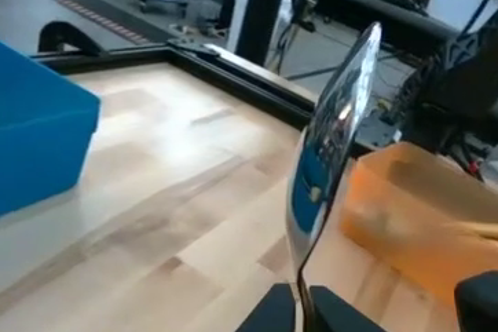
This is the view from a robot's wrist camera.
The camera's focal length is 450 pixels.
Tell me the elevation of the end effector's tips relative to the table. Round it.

~0.13m.

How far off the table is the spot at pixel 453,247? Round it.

~0.04m.

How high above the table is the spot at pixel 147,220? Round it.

~0.00m.

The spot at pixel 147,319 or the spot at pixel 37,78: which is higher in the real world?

The spot at pixel 37,78.

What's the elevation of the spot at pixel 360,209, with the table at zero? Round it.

~0.03m.

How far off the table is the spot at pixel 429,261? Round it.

~0.02m.

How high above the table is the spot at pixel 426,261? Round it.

~0.02m.

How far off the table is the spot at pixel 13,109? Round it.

~0.02m.

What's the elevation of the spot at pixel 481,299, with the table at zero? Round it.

~0.11m.

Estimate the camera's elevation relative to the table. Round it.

~0.20m.

